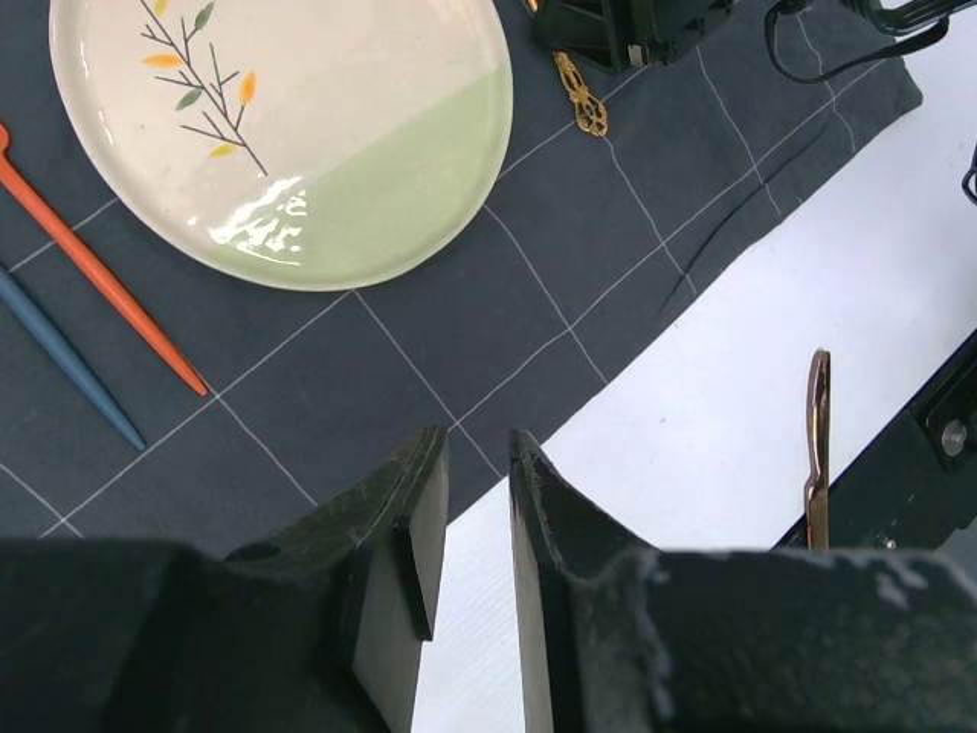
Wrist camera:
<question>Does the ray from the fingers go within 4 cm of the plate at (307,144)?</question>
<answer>Nope.</answer>
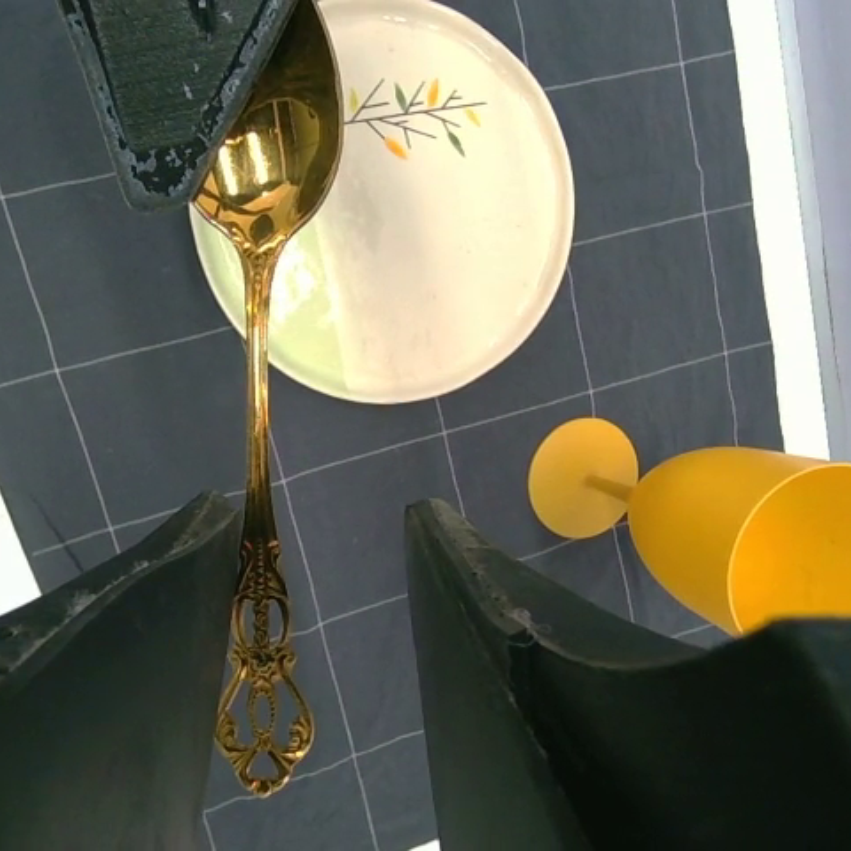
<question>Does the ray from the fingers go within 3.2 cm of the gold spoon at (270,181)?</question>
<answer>Nope.</answer>
